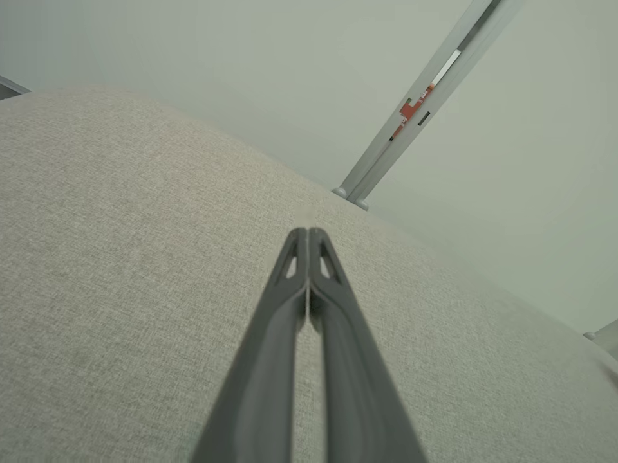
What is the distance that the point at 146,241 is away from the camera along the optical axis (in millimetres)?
223

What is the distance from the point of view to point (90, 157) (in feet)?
0.843

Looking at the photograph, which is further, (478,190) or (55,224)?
(478,190)

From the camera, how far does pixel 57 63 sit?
0.655 metres

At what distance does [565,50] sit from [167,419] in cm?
86.1

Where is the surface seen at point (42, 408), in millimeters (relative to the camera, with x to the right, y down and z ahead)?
(-122, 82, 136)

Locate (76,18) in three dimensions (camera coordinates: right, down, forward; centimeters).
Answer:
(-48.5, -44.7, 60.4)

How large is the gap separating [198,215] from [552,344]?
51.8cm

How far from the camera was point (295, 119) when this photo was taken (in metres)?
0.714

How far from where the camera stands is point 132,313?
7.25 inches

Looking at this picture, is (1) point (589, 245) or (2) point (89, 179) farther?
(1) point (589, 245)

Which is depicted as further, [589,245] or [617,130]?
[589,245]

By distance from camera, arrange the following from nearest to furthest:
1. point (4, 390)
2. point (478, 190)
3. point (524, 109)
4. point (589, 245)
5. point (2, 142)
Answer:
point (4, 390)
point (2, 142)
point (524, 109)
point (478, 190)
point (589, 245)

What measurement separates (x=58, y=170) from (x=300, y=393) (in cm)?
24.4

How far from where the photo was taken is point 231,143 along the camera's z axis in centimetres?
41.6

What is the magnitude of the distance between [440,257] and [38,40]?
929mm

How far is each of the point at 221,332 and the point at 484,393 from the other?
0.248m

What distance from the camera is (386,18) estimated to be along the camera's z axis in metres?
0.593

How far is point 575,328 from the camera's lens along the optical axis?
1053 millimetres

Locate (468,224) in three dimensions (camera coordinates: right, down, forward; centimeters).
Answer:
(42.4, -2.0, 84.8)

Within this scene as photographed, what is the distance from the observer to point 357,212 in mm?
443

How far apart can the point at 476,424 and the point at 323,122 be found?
0.618 m

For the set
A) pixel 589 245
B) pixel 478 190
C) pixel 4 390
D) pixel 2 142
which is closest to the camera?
pixel 4 390
